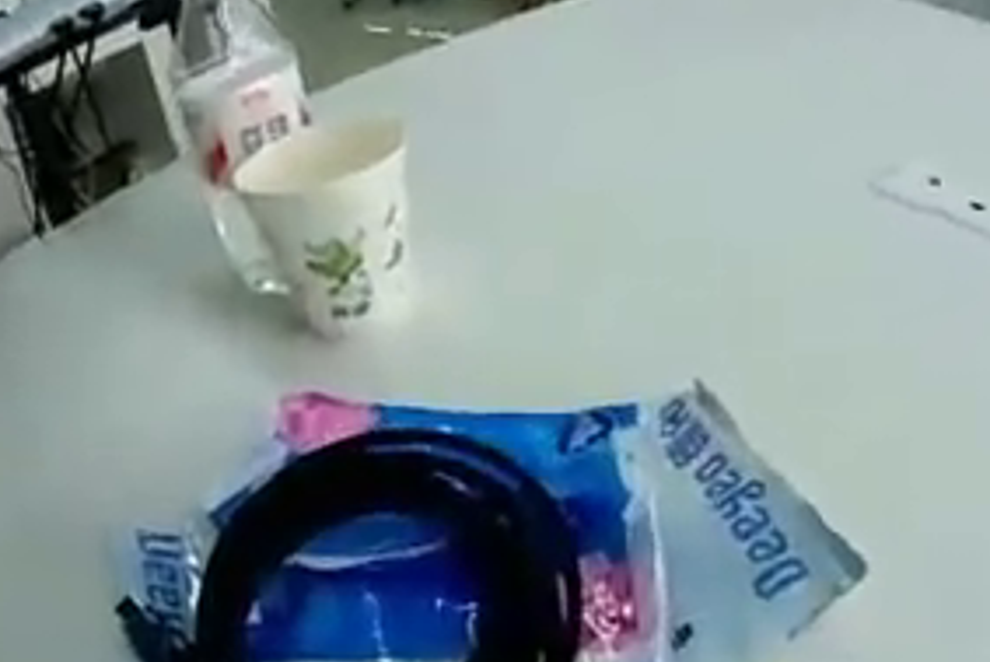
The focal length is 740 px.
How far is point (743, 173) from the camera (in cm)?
40.0
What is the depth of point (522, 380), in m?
0.292
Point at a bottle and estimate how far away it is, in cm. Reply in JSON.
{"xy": [239, 89], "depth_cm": 28.7}
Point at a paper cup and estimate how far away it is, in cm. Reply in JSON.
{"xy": [327, 190], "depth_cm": 26.7}
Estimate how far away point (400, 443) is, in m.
0.210
